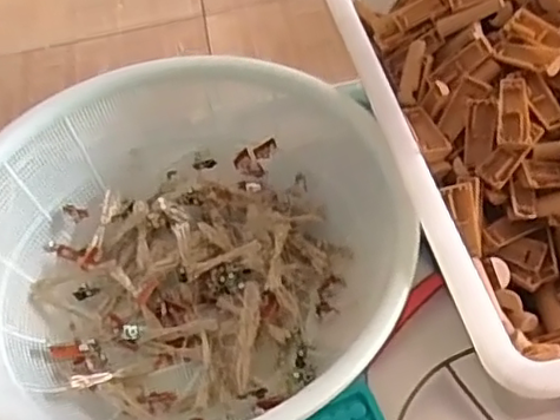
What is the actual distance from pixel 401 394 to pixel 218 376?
131mm

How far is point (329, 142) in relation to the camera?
0.559 m

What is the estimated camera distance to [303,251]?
0.569 metres

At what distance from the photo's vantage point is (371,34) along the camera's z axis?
578 mm

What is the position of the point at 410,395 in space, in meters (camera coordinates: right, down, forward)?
(0.093, 0.132, 0.508)

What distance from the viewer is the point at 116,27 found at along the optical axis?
5.628 ft

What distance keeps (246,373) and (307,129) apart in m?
0.197

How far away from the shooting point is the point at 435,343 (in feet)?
1.716

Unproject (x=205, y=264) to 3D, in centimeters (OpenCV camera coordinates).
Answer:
(-5.8, 4.3, 56.0)

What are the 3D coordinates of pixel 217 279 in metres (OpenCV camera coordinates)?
(-0.047, 0.052, 0.538)

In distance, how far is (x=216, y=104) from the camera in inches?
23.87

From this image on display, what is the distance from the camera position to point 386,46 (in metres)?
0.567

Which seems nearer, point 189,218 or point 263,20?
point 189,218

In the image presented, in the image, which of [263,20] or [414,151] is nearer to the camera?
[414,151]

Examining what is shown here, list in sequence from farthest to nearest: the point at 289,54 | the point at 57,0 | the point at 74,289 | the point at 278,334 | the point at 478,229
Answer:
the point at 57,0 → the point at 289,54 → the point at 74,289 → the point at 278,334 → the point at 478,229

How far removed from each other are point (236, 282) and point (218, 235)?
48 mm

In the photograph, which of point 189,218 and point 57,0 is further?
point 57,0

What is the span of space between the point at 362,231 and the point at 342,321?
69 millimetres

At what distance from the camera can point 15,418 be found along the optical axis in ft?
1.320

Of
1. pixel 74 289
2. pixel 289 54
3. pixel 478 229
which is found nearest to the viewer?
pixel 478 229

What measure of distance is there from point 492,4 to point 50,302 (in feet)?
1.326

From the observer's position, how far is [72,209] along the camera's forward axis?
0.595 m

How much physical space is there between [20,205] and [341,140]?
25.5cm
